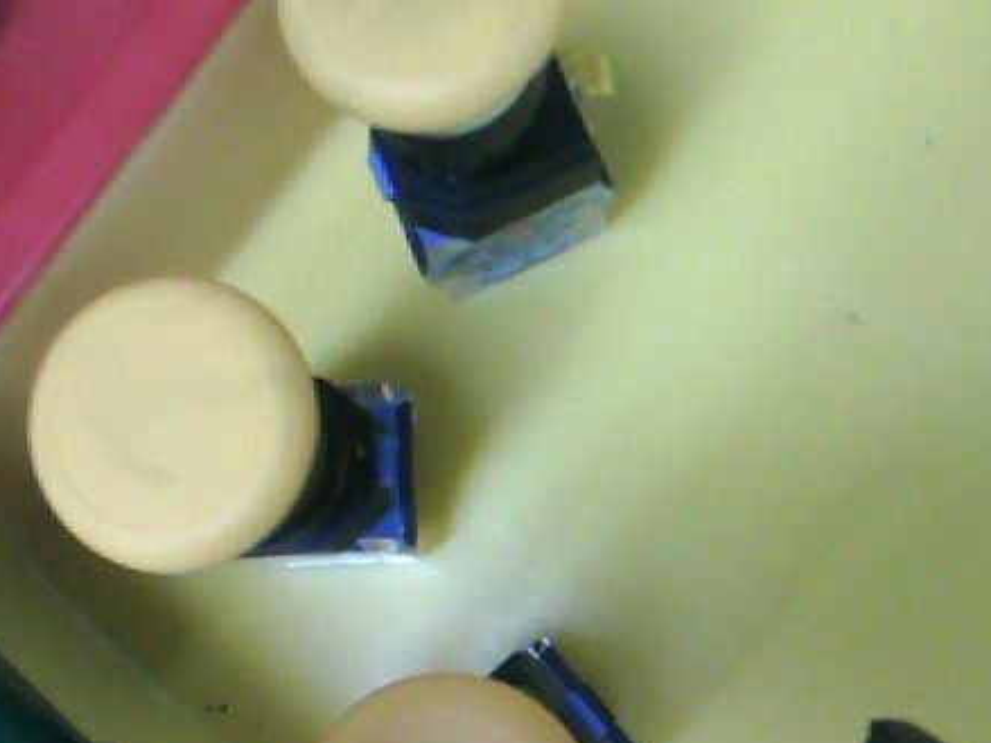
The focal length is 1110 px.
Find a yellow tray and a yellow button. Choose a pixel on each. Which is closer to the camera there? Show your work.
Yellow tray: at (831, 450), depth: about 20.1 cm
Yellow button: at (172, 396), depth: about 14.2 cm
Compare the depths: 14.2 < 20.1
Closer: yellow button
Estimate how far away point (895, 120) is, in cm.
20.4
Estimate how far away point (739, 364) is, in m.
0.20
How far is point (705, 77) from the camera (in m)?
0.21
